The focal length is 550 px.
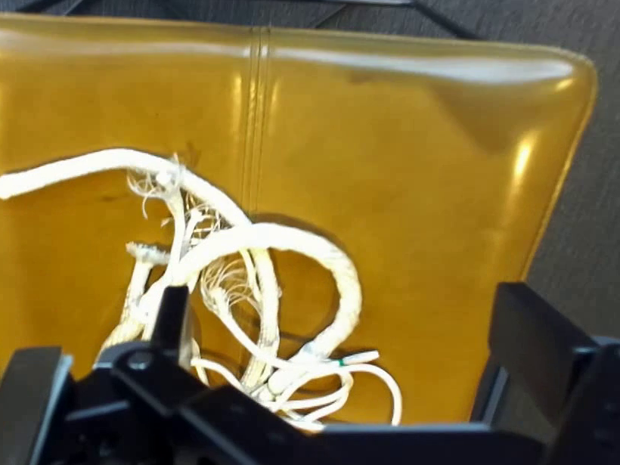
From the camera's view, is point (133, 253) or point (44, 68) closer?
point (44, 68)

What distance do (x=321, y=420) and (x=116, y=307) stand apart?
214 mm

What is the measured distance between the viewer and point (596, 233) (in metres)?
1.34

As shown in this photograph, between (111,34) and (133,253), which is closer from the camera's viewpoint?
(111,34)

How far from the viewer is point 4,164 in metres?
0.39

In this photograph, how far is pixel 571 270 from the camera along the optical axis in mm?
1372

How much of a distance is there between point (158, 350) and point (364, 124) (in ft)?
1.05

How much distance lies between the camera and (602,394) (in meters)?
0.10

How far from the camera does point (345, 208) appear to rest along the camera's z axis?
1.420 feet

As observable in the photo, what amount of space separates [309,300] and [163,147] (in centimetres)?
17.1

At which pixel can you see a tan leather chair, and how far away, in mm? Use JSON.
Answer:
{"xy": [426, 201], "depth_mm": 431}

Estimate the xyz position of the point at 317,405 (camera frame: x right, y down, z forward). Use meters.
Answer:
(0.006, 0.157, 0.503)

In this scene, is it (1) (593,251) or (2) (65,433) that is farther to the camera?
(1) (593,251)

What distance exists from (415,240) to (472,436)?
353 millimetres

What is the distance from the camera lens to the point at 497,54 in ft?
1.33

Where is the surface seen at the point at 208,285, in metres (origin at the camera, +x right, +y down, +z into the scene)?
(-0.084, 0.043, 0.448)

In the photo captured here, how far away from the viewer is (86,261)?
43.0 cm

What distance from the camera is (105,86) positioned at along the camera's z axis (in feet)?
1.25
